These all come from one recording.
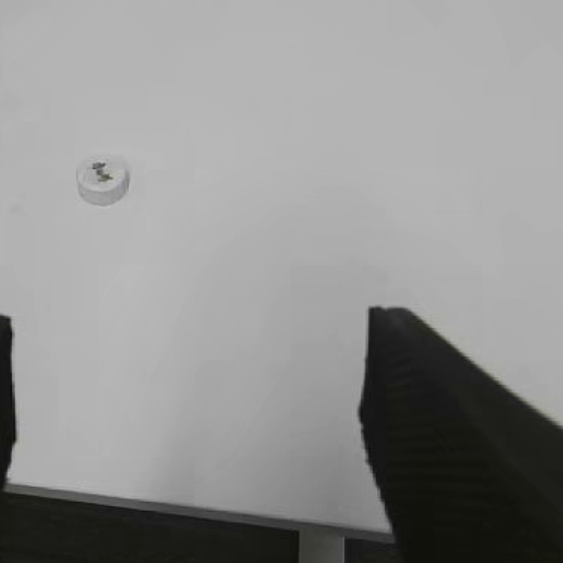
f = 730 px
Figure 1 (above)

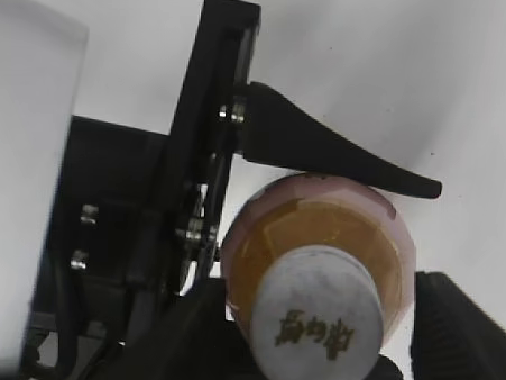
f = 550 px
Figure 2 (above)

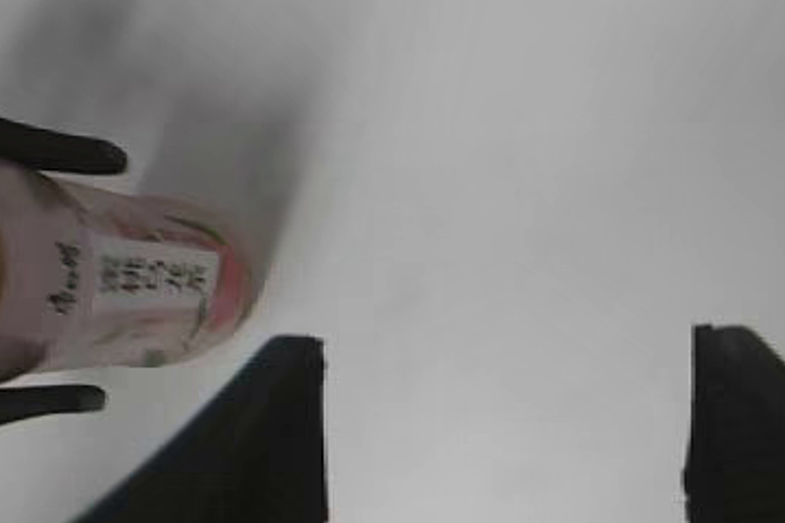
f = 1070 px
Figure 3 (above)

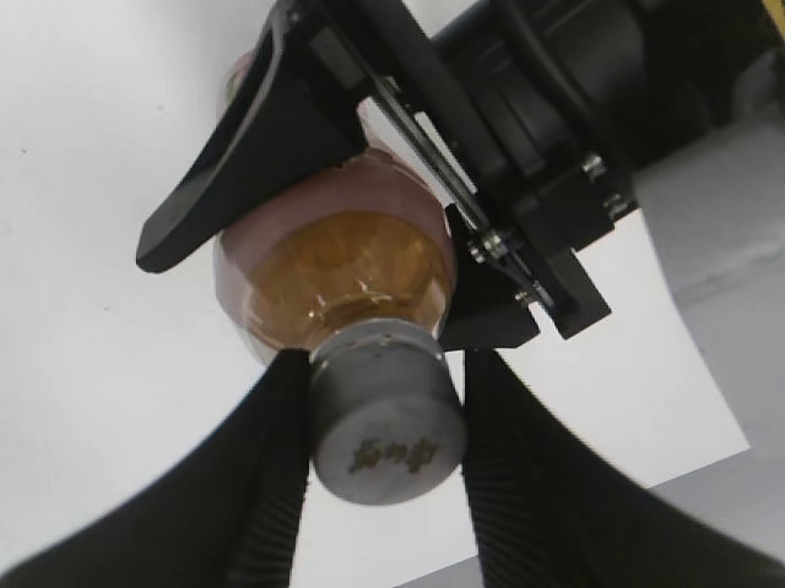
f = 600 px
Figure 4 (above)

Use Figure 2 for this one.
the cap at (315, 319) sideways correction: left: 0.1 cm
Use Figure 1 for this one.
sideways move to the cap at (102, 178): left: 4.6 cm
